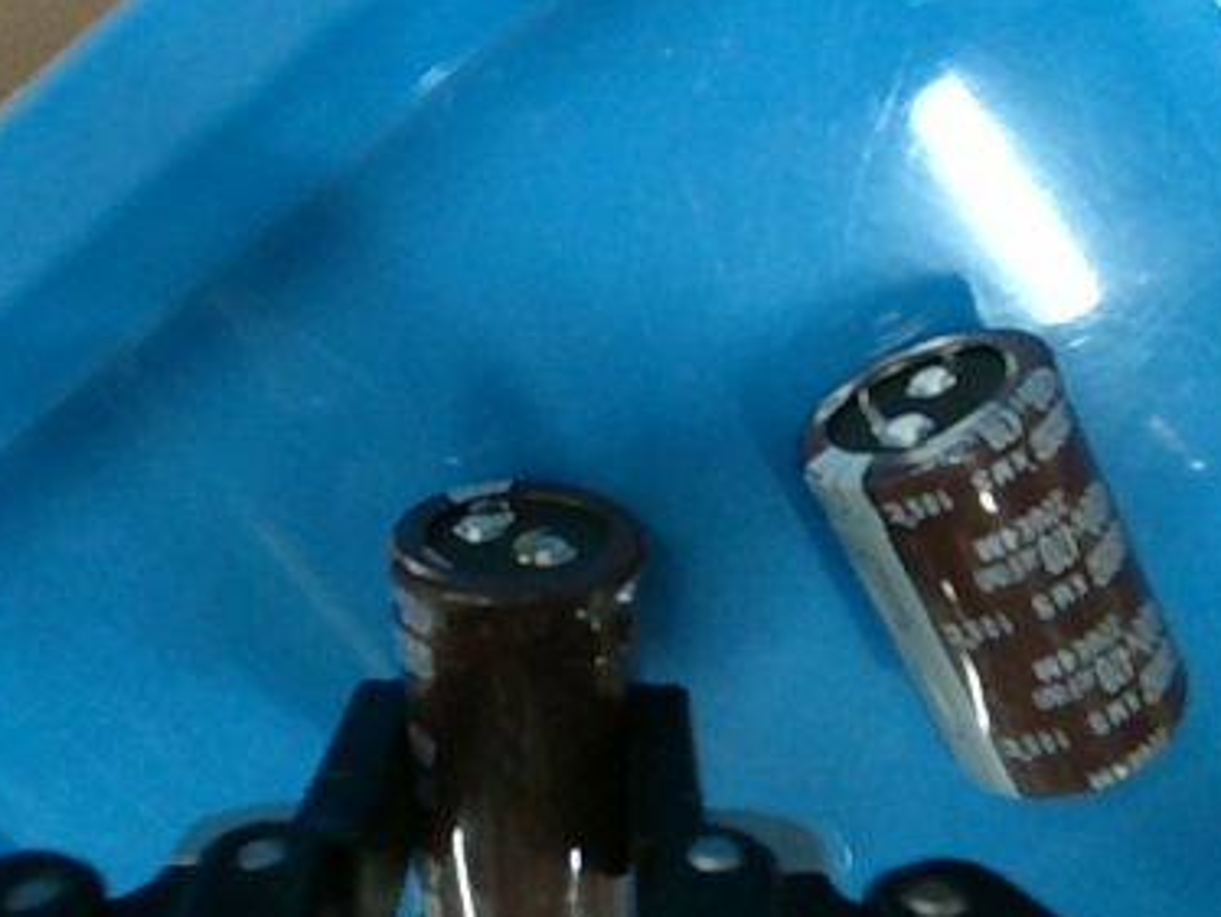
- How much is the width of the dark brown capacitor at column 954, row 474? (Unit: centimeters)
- 2.7 centimeters
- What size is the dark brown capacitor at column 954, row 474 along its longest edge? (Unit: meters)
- I'd say 0.051 meters.
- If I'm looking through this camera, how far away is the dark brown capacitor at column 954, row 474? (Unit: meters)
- About 0.127 meters from the camera.
